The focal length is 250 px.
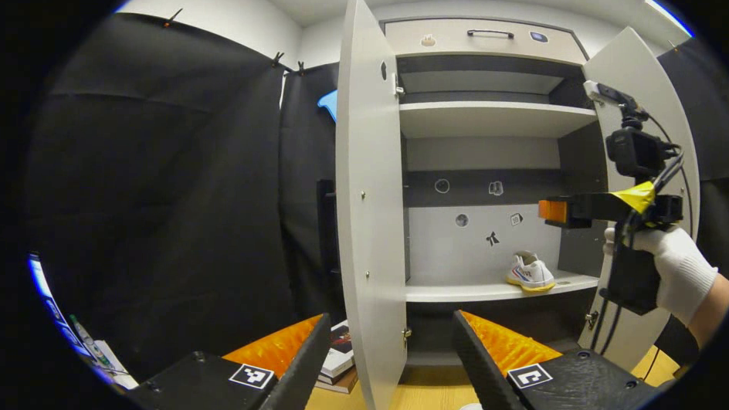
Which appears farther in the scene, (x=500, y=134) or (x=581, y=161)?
(x=500, y=134)

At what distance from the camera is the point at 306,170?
3.117ft

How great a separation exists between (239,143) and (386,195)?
66.9 cm

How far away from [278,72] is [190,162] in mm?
631

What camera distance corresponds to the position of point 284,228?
956mm

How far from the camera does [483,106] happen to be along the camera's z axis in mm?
417

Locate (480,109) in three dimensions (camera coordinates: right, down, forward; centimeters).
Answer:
(23.1, -22.7, 43.2)

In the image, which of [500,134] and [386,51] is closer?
[386,51]

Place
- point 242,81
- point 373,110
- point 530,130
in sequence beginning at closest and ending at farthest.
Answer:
point 373,110, point 530,130, point 242,81

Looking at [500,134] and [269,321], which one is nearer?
[500,134]

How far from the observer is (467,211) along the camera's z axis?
0.634 m

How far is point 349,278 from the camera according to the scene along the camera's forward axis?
0.228 metres

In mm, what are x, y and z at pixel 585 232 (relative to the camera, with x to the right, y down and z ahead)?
(536, 74, 422)

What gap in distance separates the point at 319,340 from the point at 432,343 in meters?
0.535

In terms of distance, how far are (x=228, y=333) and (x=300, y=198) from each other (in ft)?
2.086

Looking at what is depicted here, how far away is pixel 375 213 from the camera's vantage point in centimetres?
29.8

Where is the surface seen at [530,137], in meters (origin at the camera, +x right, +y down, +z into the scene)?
(0.481, -0.235, 0.582)

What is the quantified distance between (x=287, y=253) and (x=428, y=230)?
586mm

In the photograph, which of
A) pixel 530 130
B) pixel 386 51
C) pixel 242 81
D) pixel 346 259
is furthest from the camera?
pixel 242 81

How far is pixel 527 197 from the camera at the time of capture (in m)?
0.589

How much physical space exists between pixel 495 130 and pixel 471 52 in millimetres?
244

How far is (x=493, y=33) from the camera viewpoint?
0.403 metres

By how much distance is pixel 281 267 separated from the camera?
88.9cm
